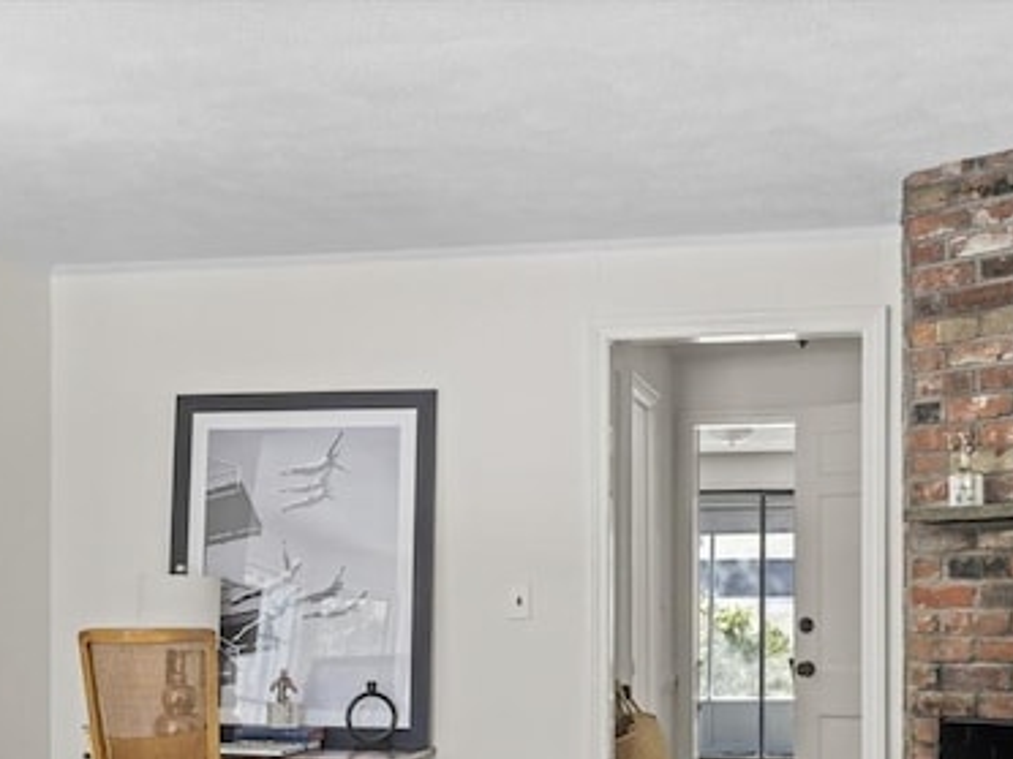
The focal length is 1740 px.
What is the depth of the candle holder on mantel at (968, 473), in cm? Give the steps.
Edges: (965, 432), (964, 507)
Physical size ≈ 19.4 cm
Apparent size = √((965 - 964)² + (507 - 432)²) = 75 px
Distance = focal length · physical size / apparent size = 1740 · 19.4 / 75 = 450.1 cm
